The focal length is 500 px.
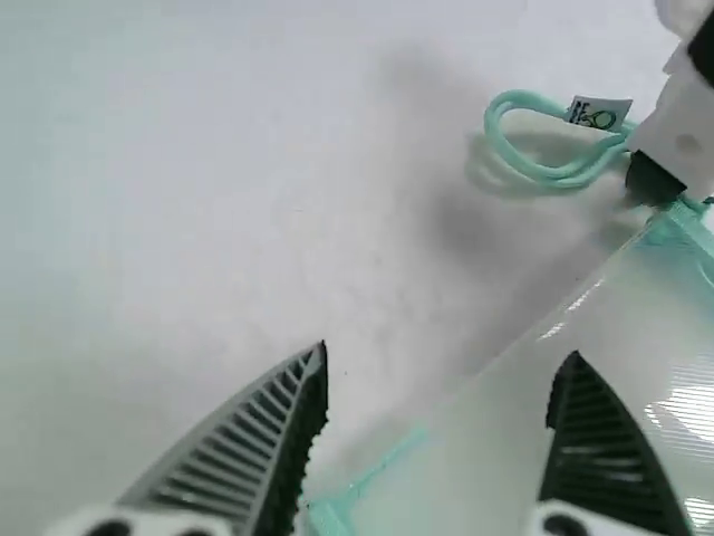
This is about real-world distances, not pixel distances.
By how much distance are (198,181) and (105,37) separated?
154mm

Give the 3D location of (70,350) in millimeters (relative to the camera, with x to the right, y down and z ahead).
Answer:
(-151, 44, 268)

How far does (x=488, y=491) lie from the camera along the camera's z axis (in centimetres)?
21.3

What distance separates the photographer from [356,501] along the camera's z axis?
8.57 inches

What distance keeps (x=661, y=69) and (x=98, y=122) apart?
343 mm

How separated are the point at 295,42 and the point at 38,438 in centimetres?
27.1

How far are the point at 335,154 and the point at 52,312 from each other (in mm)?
179

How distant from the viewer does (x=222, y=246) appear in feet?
0.913

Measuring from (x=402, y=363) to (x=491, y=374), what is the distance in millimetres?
41

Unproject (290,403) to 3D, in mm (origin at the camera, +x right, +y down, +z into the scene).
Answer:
(-13, 28, 104)

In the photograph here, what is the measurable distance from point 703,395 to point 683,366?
0.54 inches

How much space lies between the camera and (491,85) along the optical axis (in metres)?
0.296

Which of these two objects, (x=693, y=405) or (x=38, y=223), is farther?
(x=38, y=223)

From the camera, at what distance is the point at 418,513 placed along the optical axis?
0.212 meters

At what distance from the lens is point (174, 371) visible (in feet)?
0.834

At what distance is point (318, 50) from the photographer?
0.324 m

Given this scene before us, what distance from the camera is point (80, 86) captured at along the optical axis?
34.6 centimetres

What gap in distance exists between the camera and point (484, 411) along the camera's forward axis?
0.225 m

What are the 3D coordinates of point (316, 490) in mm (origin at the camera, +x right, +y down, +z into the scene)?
(-17, 98, 223)

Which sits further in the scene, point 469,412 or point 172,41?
point 172,41
